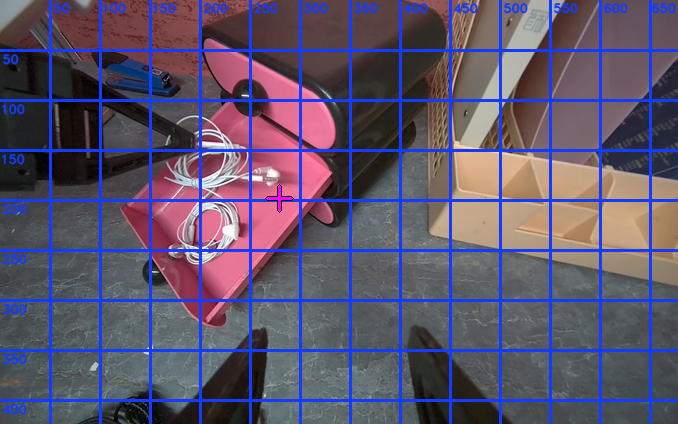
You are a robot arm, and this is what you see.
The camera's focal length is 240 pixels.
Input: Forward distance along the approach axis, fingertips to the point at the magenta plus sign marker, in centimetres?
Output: 18.4
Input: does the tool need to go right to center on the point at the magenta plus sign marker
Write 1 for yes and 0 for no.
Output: 0
